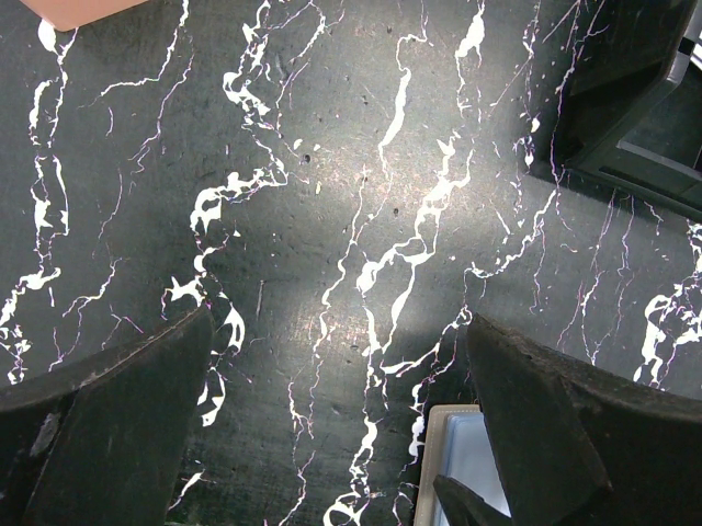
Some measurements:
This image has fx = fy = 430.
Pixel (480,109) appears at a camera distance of 271 mm.
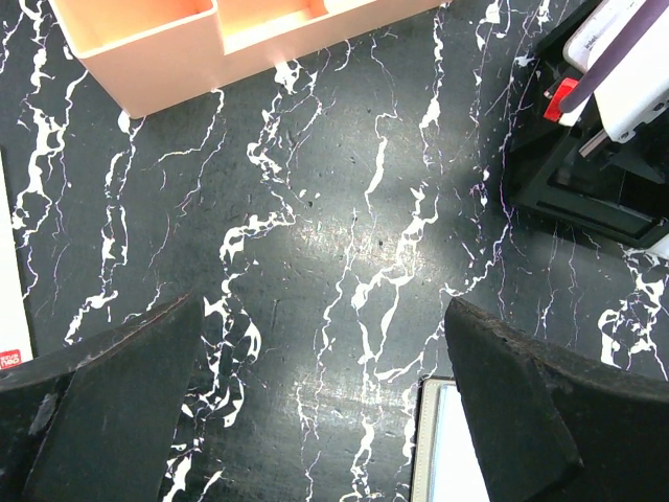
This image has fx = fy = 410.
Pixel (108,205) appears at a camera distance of 304 mm.
